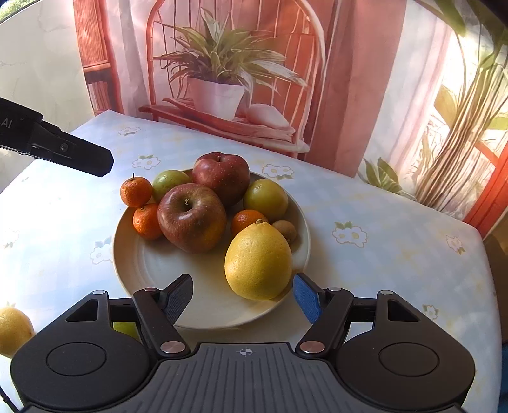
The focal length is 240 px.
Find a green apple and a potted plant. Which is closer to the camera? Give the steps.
Green apple: at (171, 178), depth ≈ 24.4 cm
Potted plant: at (223, 62), depth ≈ 39.0 cm
Compare the depths: 24.4 < 39.0
Answer: green apple
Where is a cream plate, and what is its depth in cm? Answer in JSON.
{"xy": [143, 264], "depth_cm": 22.4}
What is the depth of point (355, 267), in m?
0.233
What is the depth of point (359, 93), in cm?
33.4
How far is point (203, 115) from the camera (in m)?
0.507
